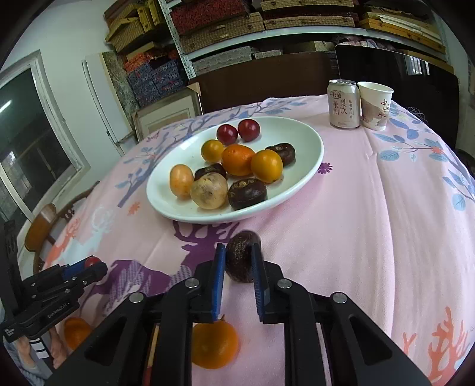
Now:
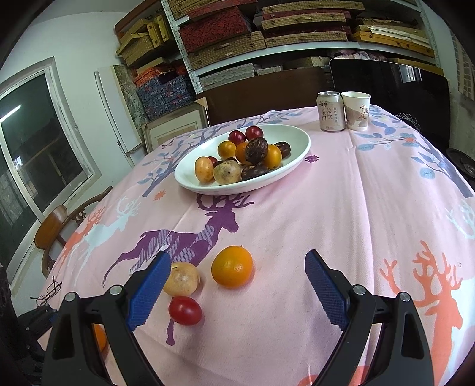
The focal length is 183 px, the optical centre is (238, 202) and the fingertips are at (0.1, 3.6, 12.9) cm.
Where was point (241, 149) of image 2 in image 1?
[229, 154]
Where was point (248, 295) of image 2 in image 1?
[232, 372]
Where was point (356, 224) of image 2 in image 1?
[380, 284]
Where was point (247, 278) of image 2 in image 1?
[231, 358]
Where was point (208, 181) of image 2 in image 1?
[186, 197]
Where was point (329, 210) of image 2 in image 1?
[347, 257]
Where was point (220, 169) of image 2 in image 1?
[198, 189]
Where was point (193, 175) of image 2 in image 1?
[168, 189]
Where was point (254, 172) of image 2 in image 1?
[246, 194]
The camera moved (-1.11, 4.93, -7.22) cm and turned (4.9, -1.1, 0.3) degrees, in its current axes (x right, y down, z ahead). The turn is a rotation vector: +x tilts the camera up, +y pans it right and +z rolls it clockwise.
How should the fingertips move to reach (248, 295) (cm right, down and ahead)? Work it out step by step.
In image 1: (232, 372)
Lens distortion: too large to triangulate
Depth by eye ≈ 15.3 cm
Right of the camera ≈ 0.9 cm
Down from the camera ≈ 8.5 cm
From the fingertips = (right, down, depth) - fingertips = (0.9, 8.5, 15.3) - (0.1, 3.6, 12.9) = (0.8, 4.9, 2.4) cm
Between the fingers? no
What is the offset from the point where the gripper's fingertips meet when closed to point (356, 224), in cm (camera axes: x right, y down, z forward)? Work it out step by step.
In image 1: (380, 284)
Lens distortion: too large to triangulate
Depth by eye ≈ 16.9 cm
Right of the camera ≈ 12.8 cm
Down from the camera ≈ 2.4 cm
From the fingertips = (right, down, depth) - fingertips = (12.8, 2.4, 16.9) - (0.1, 3.6, 12.9) = (12.7, -1.2, 4.0) cm
Between the fingers? no
